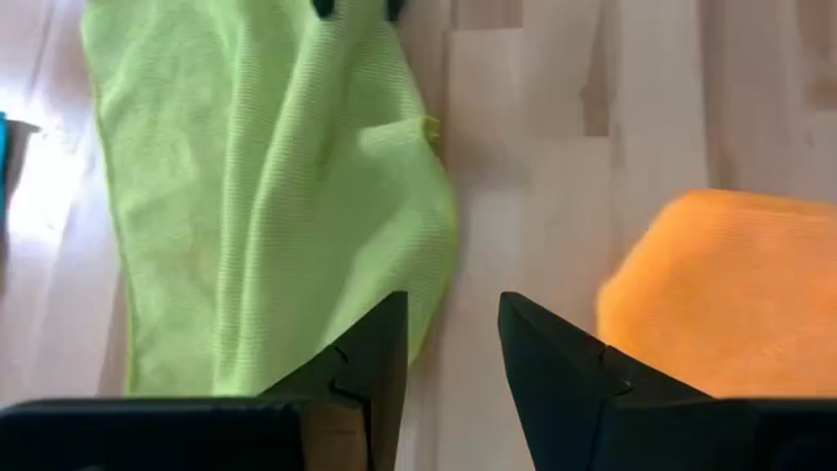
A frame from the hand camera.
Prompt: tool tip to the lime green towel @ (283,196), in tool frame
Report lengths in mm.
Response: left: 80 millimetres, up: 2 millimetres and forward: 111 millimetres

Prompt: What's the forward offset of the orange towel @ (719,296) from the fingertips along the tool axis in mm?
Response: 45 millimetres

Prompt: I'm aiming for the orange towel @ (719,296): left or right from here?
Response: right

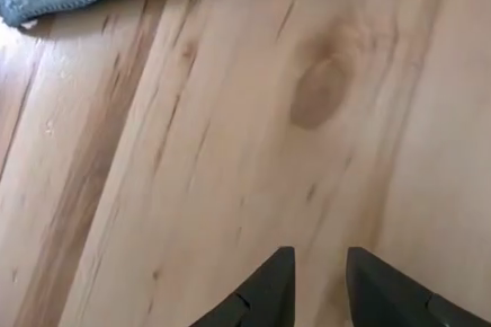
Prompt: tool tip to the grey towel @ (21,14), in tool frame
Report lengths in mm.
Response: left: 115 millimetres, up: 76 millimetres and forward: 59 millimetres

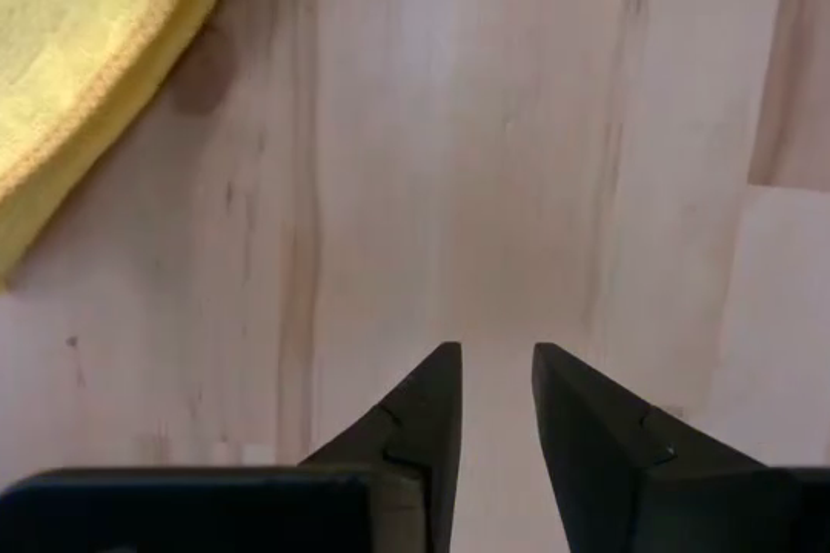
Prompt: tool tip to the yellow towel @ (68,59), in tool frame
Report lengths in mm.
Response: left: 109 millimetres, up: 66 millimetres and forward: 39 millimetres

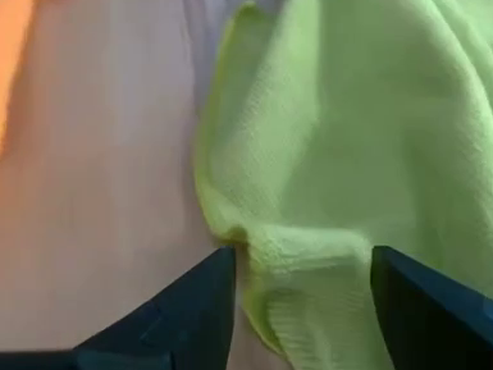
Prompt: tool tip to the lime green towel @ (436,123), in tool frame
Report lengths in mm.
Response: right: 42 millimetres, up: 31 millimetres and forward: 33 millimetres

